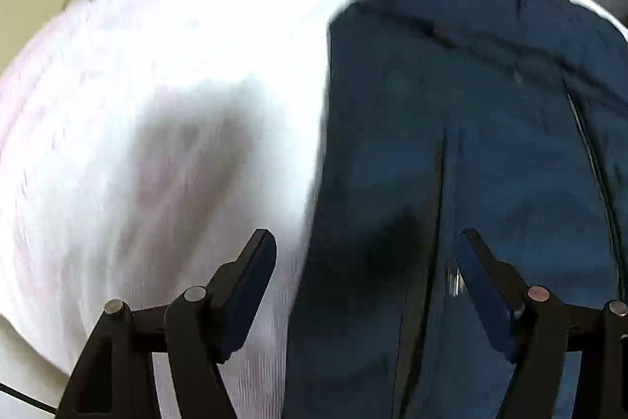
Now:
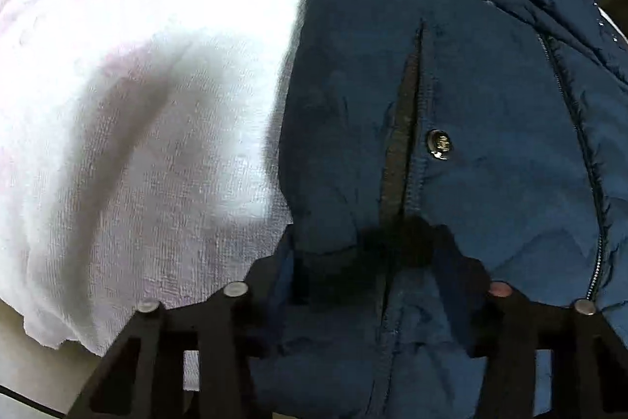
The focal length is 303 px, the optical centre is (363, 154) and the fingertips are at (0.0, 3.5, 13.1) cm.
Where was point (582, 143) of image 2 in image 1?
[612, 220]
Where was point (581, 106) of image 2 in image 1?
[613, 180]
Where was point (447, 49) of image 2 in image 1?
[472, 158]
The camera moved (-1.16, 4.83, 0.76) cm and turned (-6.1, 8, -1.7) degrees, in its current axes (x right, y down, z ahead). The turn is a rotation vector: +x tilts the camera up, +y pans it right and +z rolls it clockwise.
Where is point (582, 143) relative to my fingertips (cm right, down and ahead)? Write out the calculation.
In image 1: (612, 220)
Lens distortion: too large to triangulate
Depth by eye ≈ 21.2 cm
Right of the camera ≈ 19.0 cm
Down from the camera ≈ -1.0 cm
From the fingertips = (right, down, depth) - fingertips = (19.0, -1.0, 21.2) - (0.0, 3.5, 13.1) = (19.0, -4.5, 8.1) cm
Between the fingers? no
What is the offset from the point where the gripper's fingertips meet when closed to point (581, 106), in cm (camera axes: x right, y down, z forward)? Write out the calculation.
In image 1: (613, 180)
Lens distortion: too large to triangulate
Depth by eye ≈ 22.2 cm
Right of the camera ≈ 20.0 cm
Down from the camera ≈ -4.4 cm
From the fingertips = (right, down, depth) - fingertips = (20.0, -4.4, 22.2) - (0.0, 3.5, 13.1) = (20.0, -7.9, 9.1) cm
Between the fingers? no
